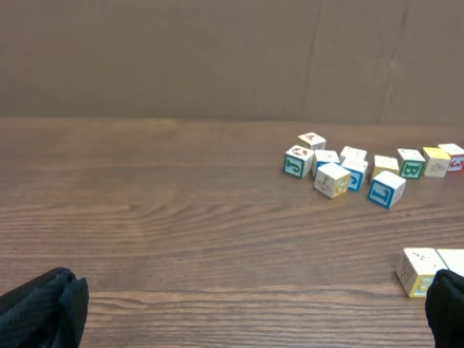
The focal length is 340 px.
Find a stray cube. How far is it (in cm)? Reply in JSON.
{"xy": [419, 264], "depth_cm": 29.1}
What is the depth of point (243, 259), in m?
0.328
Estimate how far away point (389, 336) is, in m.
0.266
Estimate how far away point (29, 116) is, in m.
0.614
